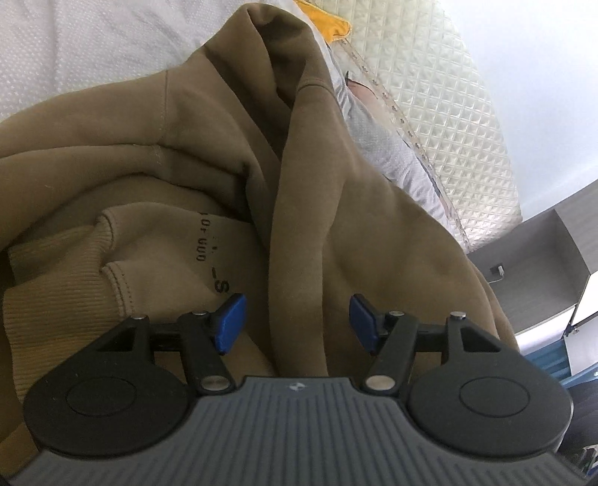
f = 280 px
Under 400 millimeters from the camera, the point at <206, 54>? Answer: Yes
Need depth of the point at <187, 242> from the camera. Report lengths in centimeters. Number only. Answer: 16.1
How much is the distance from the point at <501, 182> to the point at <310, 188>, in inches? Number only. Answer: 50.1
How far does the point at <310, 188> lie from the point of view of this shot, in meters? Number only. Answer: 0.162
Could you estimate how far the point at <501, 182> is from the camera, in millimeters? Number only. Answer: 1021
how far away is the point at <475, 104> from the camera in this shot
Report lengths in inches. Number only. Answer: 32.1
